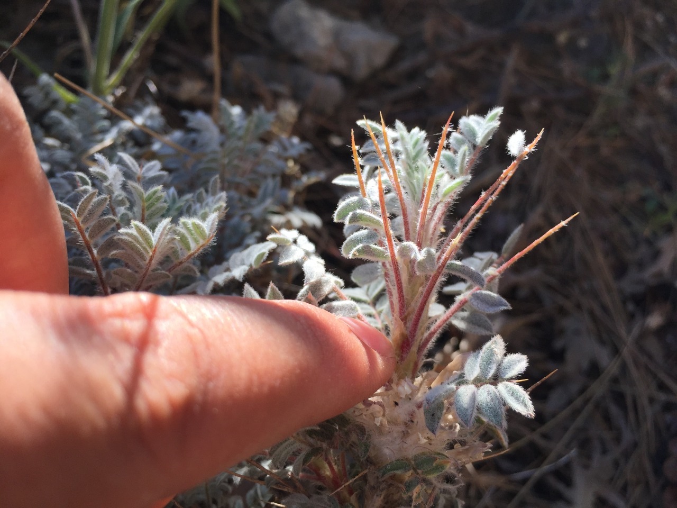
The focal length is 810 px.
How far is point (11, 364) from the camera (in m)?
0.086
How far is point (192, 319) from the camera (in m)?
0.099
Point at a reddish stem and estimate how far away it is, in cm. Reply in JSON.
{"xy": [431, 183], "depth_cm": 11.7}
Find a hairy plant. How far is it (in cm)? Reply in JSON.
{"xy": [166, 192], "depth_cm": 14.5}
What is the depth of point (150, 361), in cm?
9.3
